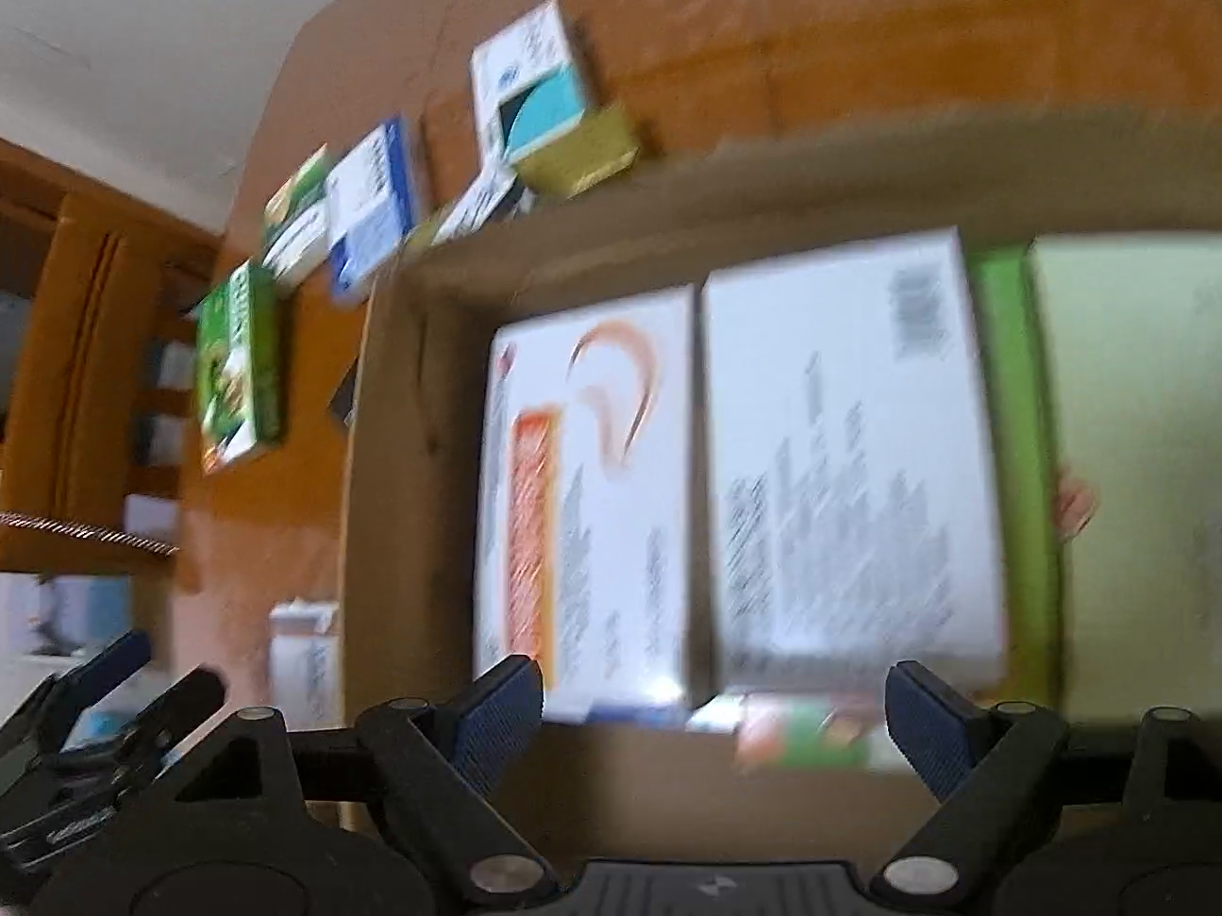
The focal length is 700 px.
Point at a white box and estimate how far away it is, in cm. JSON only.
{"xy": [852, 484], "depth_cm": 17.3}
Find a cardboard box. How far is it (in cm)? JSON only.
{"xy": [1114, 156], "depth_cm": 14.0}
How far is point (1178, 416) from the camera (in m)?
0.156
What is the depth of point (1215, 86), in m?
0.204
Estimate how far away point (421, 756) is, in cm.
7.5
